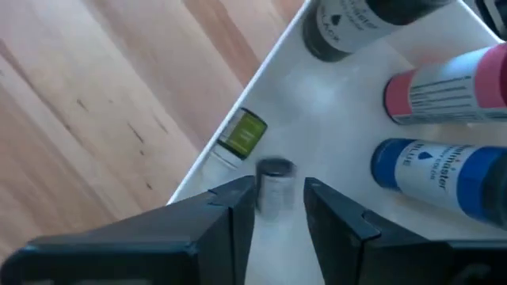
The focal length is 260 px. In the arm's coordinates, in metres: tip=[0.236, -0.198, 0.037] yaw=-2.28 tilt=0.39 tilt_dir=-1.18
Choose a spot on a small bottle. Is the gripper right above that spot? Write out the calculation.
Small bottle: pixel (276, 184)
Where the gripper would land: (267, 176)
Error right in the picture ≈ 0.005 m
Error up in the picture ≈ -0.004 m
Picture right, in the arm's axes = (cos(yaw), sin(yaw)) = (cos(-2.28), sin(-2.28)) = (-0.651, -0.759)
Picture up, in the arm's axes = (-sin(yaw), cos(yaw)) = (0.759, -0.651)
Move = error right × picture right + error up × picture up = 0.005 × (-0.651, -0.759) + (-0.004) × (0.759, -0.651) = (-0.006, -0.001) m
Goal = tip + move = (0.236, -0.198) + (-0.006, -0.001) = (0.230, -0.199) m
Distance to move = √((-0.006)² + (-0.001)²) = 0.006 m
Lined up (within 0.02 m)? 0.006 < 0.02, so yes
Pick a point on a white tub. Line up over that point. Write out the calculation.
White tub: pixel (333, 94)
Where the gripper would land: (267, 176)
Error right in the picture ≈ 0.044 m
Error up in the picture ≈ 0.048 m
Picture right, in the arm's axes = (cos(yaw), sin(yaw)) = (cos(-2.28), sin(-2.28)) = (-0.651, -0.759)
Picture up, in the arm's axes = (-sin(yaw), cos(yaw)) = (0.759, -0.651)
Move = error right × picture right + error up × picture up = 0.044 × (-0.651, -0.759) + 0.048 × (0.759, -0.651) = (0.008, -0.065) m
Goal = tip + move = (0.236, -0.198) + (0.008, -0.065) = (0.244, -0.263) m
Distance to move = √(0.008² + (-0.065)²) = 0.065 m
Lined up before moving (within 0.02 m)? 0.065 ≥ 0.02, so no
